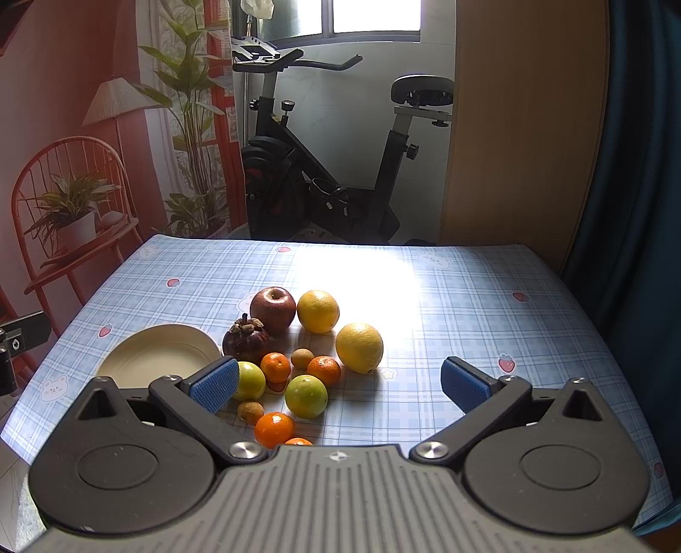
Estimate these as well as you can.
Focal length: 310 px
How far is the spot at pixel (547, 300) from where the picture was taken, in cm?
Around 48.0 cm

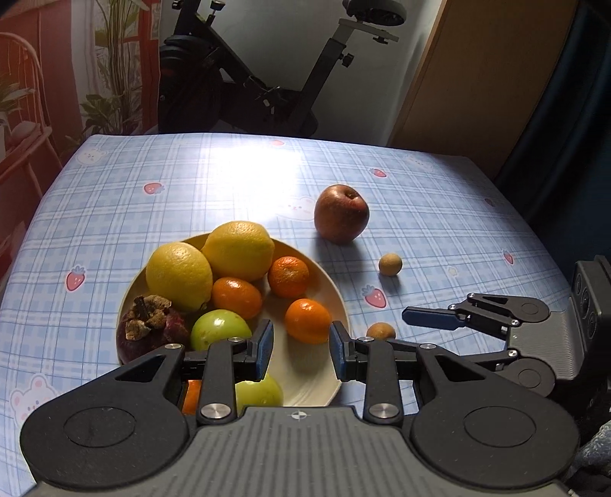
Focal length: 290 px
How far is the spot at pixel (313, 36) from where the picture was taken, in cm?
Around 87.9 cm

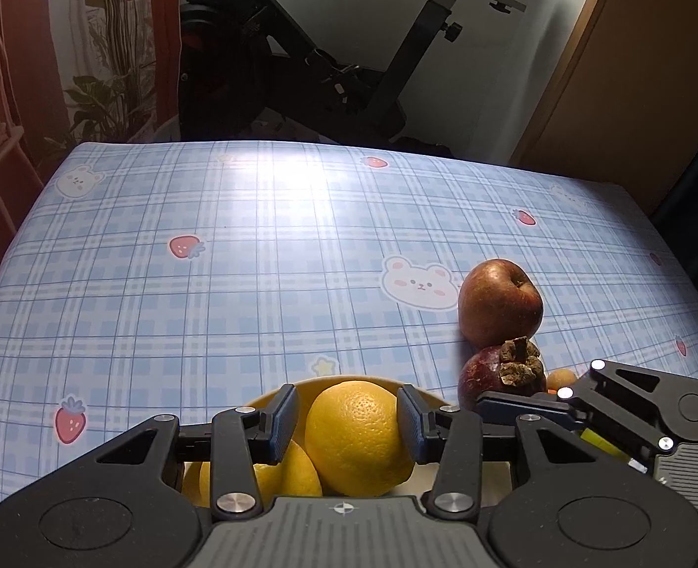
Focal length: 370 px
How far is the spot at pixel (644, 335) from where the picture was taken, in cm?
Around 29.9 cm

